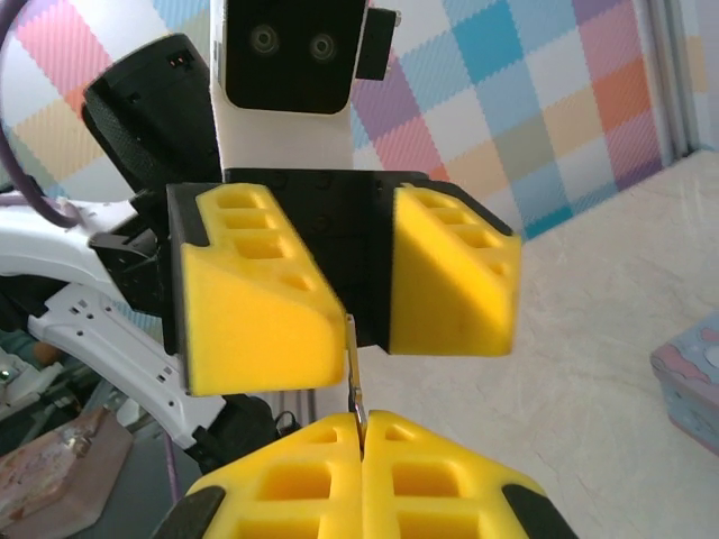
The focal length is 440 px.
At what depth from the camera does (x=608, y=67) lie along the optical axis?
0.685m

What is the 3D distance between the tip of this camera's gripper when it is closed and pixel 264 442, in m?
0.413

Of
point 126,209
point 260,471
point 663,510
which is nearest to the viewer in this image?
point 260,471

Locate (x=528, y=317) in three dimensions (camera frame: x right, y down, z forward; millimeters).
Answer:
(226, 60, 571)

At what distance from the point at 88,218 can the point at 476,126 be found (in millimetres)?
573

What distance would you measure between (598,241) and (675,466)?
35.1cm

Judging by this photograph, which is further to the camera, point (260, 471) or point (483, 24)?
point (483, 24)

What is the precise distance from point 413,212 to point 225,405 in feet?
1.294

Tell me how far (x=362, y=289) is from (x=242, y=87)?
80mm

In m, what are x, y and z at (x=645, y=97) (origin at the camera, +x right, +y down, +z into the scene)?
(0.476, -0.284, 0.714)

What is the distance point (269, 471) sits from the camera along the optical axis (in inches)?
2.76

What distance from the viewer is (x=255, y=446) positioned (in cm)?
45.7

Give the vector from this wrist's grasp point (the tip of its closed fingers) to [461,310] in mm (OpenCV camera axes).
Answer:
(24, -25, 14)

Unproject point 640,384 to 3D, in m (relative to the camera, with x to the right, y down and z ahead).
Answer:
(0.278, 0.110, 0.423)

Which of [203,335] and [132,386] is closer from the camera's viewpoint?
[203,335]

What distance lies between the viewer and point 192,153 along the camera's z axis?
8.01 inches

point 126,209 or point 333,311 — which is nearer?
point 333,311

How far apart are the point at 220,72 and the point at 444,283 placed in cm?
9.4

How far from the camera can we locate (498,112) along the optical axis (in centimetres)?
68.9

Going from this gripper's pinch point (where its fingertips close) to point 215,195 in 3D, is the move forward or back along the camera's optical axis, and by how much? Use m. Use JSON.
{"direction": "forward", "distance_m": 0.018}

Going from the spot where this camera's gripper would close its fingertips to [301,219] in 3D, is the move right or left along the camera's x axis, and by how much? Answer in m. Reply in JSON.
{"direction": "left", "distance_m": 0.020}

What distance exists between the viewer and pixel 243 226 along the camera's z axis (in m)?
0.102

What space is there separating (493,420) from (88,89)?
0.454 meters

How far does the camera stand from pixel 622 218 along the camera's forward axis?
0.643 metres

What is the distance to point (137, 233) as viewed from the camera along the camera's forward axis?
0.277 m

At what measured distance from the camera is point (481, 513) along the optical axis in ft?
0.190

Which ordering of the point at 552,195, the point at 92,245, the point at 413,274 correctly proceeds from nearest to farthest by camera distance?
the point at 413,274, the point at 92,245, the point at 552,195
